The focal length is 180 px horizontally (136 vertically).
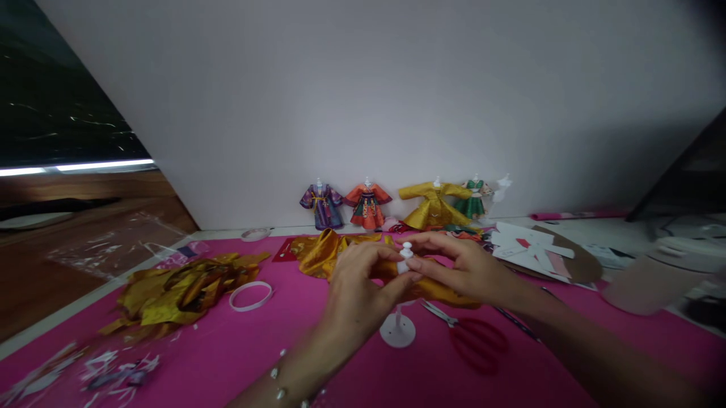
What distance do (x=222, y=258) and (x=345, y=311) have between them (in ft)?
1.84

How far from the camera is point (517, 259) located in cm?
46.9

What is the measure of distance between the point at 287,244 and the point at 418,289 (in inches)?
20.15

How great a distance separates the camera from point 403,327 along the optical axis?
318 millimetres

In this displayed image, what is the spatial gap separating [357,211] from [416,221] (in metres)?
0.22

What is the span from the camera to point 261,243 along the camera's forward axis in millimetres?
598

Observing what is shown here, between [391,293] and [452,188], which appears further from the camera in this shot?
[452,188]

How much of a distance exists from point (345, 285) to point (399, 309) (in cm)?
18.1

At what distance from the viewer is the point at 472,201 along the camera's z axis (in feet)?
2.15

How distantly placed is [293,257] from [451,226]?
514 mm

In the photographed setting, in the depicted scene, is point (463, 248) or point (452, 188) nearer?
point (463, 248)

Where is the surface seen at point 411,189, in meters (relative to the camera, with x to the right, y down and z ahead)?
(0.148, -0.080, 0.629)

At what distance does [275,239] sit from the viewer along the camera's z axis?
62.5 centimetres

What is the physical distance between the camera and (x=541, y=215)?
74.7 centimetres

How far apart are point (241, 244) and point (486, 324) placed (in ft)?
2.30

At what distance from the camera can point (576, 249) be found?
529 millimetres

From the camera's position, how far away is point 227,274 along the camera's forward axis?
0.43 metres

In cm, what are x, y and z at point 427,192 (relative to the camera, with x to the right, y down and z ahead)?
(19.8, -6.4, 60.8)

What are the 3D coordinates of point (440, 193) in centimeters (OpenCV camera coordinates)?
(24.1, -6.1, 60.2)

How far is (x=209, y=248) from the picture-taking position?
1.837 ft
